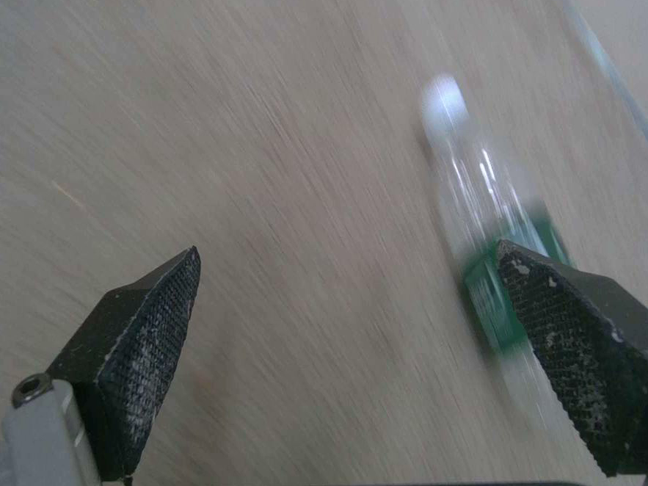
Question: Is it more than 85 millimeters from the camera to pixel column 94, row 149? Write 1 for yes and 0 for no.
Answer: 1

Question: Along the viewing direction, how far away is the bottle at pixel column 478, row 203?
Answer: 253 millimeters

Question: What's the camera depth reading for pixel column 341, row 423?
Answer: 184 millimeters

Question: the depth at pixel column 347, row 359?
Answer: 195 millimeters

